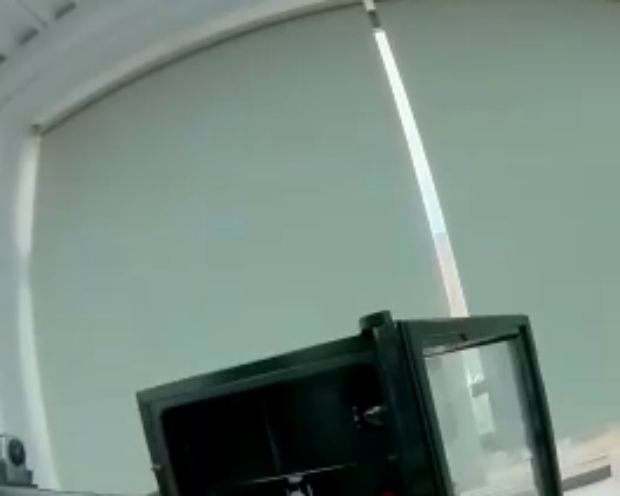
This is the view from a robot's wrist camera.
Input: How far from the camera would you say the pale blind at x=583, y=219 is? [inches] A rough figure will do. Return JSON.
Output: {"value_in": 42}
